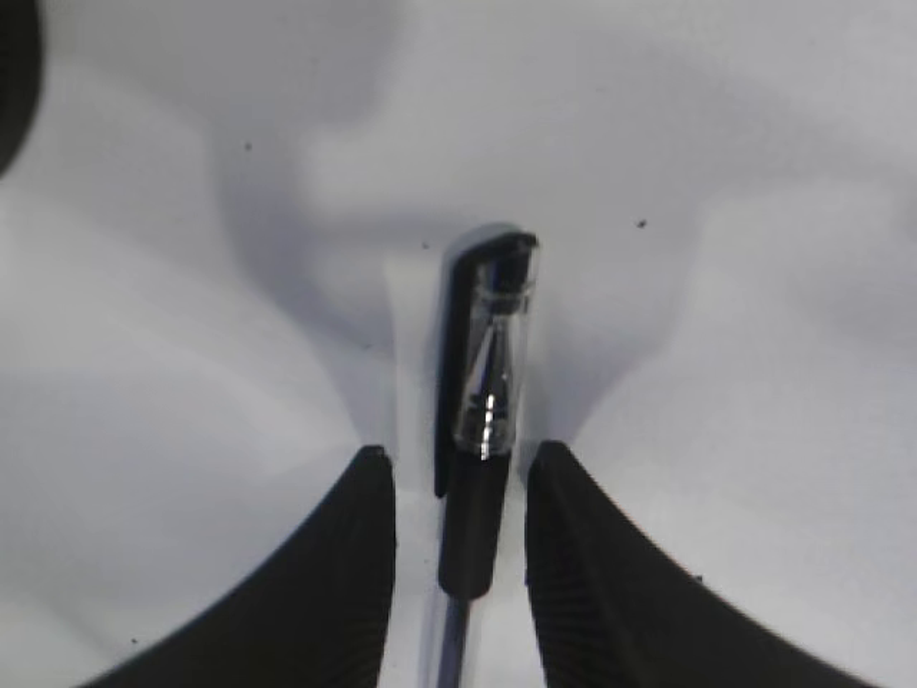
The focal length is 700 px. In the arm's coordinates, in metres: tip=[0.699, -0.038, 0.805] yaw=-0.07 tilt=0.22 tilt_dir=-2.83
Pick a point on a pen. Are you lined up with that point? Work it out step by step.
Pen: pixel (492, 359)
Spot straight below the gripper: (454, 464)
Offset right in the picture: about 0.006 m
Offset up in the picture: about 0.021 m
Picture right, in the arm's axes = (cos(yaw), sin(yaw)) = (cos(-0.07), sin(-0.07)) = (0.998, -0.070)
Picture up, in the arm's axes = (-sin(yaw), cos(yaw)) = (0.070, 0.998)
Move = offset right * picture right + offset up * picture up = 0.006 * (0.998, -0.070) + 0.021 * (0.070, 0.998) = (0.007, 0.021) m
Goal = tip + move = (0.699, -0.038) + (0.007, 0.021) = (0.706, -0.017) m
Length of the move = sqrt(0.007^2 + 0.021^2) = 0.022 m
Lined up (within 0.02 m)? 0.022 >= 0.02, so no
